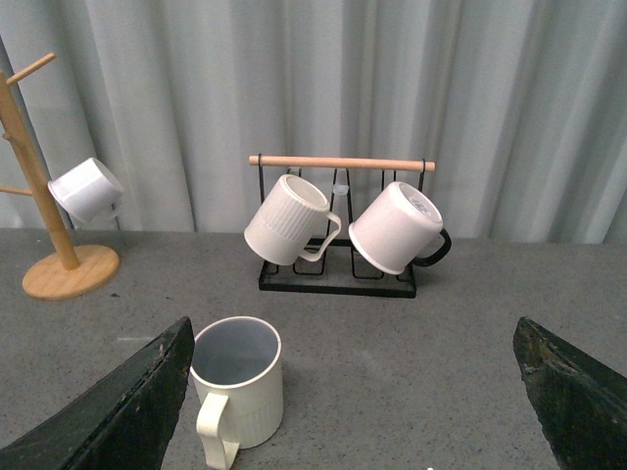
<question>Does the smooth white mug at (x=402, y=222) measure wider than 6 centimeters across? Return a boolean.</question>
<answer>True</answer>
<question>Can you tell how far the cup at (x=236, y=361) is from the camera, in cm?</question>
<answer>Around 41.1 centimeters</answer>
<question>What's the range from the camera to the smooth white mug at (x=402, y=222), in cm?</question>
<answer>Around 46.3 centimeters</answer>
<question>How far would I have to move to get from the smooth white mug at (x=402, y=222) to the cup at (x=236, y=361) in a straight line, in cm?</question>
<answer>Around 24.4 centimeters</answer>
